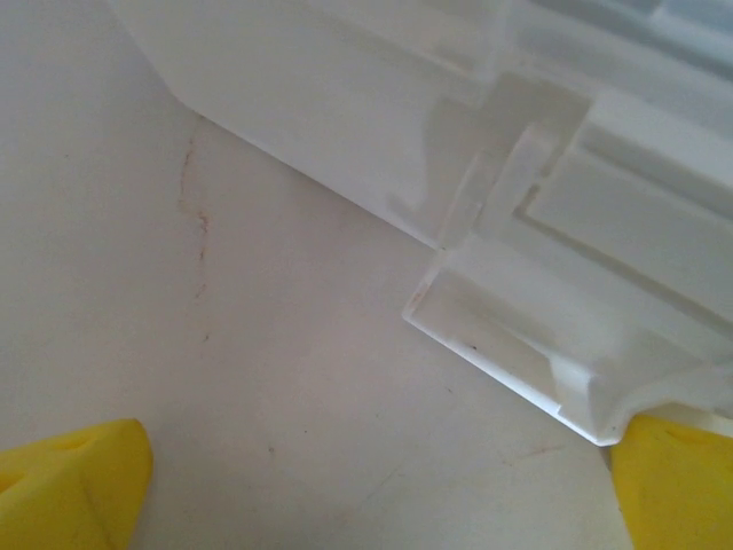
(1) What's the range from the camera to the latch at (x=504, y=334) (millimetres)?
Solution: Roughly 100 millimetres.
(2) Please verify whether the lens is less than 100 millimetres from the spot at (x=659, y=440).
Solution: Yes.
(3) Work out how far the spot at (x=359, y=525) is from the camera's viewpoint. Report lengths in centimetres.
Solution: Roughly 9.2 centimetres.
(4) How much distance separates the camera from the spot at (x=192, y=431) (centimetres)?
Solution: Roughly 10.0 centimetres.
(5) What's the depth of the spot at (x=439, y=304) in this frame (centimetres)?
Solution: Roughly 10.5 centimetres.
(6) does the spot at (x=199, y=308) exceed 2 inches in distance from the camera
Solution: Yes.
